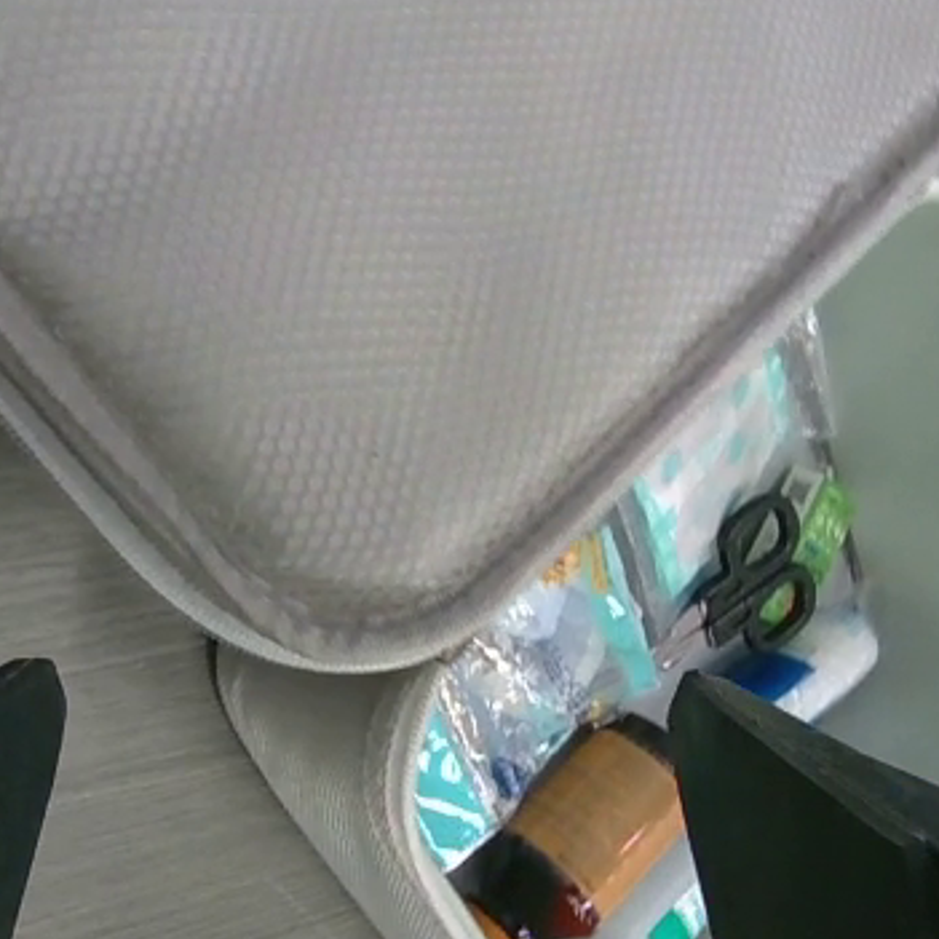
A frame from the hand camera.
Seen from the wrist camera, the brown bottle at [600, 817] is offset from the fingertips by 72 millimeters right.
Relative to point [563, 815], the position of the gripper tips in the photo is higher.
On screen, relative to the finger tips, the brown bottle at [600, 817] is lower.
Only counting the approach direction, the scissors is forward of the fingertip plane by 136 millimeters.
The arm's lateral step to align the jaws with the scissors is 122 millimeters right.
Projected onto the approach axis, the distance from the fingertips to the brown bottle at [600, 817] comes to 67 millimeters.
